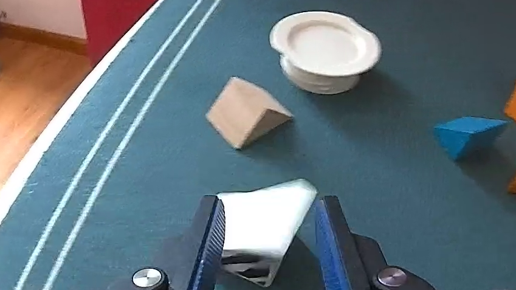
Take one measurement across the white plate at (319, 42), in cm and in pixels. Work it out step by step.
Real span ≈ 6.7 cm
Opposite edges: (271, 44), (379, 44)
Span in pixels = 379 - 271 = 108 px
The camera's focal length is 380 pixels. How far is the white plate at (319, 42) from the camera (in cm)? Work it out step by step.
Distance from the camera = focal length · real span / span in pixels = 380 · 6.7 / 108 = 23.6 cm
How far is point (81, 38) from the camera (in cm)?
134.8
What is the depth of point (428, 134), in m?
0.206
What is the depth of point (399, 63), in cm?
25.0
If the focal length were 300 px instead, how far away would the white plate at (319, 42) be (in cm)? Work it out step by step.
Distance from the camera = focal length · real span / span in pixels = 300 · 6.7 / 108 = 18.6 cm
